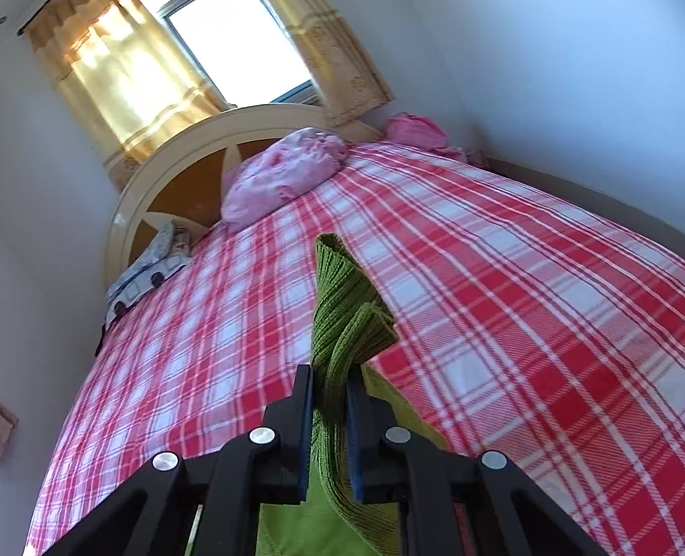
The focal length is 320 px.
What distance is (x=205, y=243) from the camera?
140.2cm

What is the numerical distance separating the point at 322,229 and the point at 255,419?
53.4 cm

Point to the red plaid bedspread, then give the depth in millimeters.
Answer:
[502,296], 368 millimeters

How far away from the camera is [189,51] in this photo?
1219mm

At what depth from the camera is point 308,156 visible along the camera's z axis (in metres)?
1.169

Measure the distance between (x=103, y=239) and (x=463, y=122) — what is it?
233.2 centimetres

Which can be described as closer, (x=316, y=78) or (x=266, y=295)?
(x=266, y=295)

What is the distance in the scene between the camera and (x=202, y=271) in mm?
1084

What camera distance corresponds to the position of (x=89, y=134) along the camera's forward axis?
1.191 metres

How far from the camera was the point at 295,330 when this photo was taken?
0.526 metres

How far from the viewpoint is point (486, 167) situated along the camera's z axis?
5.905ft

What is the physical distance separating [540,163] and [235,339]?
5.304ft

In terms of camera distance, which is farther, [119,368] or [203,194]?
[203,194]

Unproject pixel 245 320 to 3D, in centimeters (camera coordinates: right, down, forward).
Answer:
(-20.3, 8.8, 63.9)

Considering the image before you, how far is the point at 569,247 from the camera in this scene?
37.1 cm

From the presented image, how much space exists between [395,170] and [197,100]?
1.159 m

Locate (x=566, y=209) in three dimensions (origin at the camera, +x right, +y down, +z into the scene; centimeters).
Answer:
(38.1, -11.8, 42.8)

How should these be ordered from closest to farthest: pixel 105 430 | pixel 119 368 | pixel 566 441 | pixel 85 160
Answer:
pixel 566 441, pixel 105 430, pixel 119 368, pixel 85 160

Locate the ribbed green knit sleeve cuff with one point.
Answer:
(347, 317)
